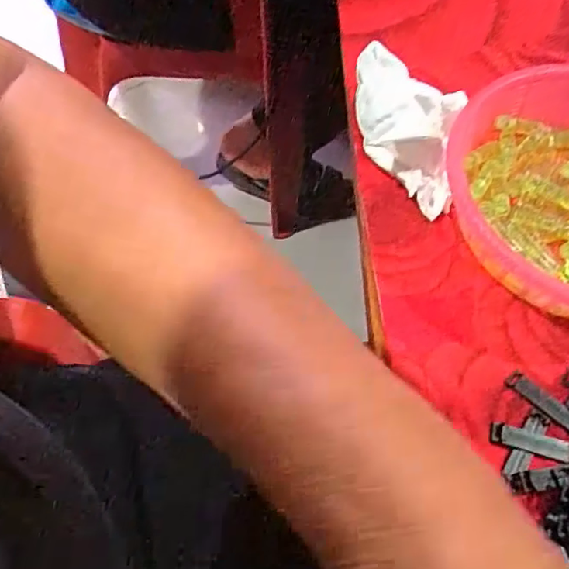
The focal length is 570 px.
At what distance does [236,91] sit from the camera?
2.699 ft

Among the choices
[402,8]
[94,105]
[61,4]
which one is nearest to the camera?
[94,105]

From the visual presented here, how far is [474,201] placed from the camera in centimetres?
34.4

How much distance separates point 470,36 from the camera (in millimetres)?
483

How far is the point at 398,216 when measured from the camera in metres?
0.355

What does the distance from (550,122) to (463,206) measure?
96 mm

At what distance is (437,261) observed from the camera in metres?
0.342

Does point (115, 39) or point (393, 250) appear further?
point (115, 39)

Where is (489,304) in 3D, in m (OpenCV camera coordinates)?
(0.117, 0.011, 0.329)

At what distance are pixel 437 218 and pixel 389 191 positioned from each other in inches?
1.35

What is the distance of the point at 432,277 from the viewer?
33.8cm

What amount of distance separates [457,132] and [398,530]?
11.50 inches

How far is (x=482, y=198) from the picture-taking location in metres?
0.344

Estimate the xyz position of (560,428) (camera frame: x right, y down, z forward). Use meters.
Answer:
(0.145, 0.075, 0.301)

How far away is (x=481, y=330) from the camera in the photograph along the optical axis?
324 millimetres

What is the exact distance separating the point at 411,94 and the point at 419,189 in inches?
2.20

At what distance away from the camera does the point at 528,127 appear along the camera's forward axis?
14.73 inches

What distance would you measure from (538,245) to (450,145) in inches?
3.12

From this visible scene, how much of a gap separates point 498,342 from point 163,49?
21.17 inches

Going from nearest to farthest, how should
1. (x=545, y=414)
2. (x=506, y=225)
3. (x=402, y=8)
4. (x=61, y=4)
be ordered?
(x=545, y=414)
(x=506, y=225)
(x=402, y=8)
(x=61, y=4)

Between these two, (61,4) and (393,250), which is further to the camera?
(61,4)

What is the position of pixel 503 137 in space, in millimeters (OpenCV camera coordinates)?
(142, -95, 372)

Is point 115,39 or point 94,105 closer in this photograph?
point 94,105
